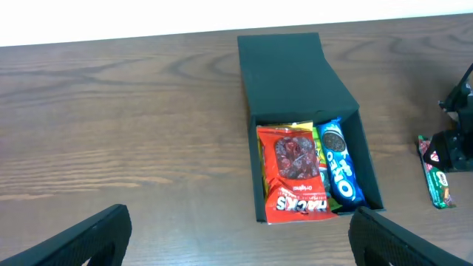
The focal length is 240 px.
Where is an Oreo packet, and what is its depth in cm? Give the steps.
Location: (347, 193)
Opposite edges: (328, 169), (352, 161)
Span in pixels = √((352 - 328)² + (169 - 161)²) = 25 px
Real span ≈ 4.5 cm
Distance = focal length × real span / span in pixels = 240 × 4.5 / 25 = 43.2 cm
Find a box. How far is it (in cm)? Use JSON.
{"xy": [296, 91], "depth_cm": 46.3}
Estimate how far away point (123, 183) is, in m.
0.455
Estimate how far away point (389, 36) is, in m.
0.596
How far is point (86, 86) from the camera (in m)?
0.521
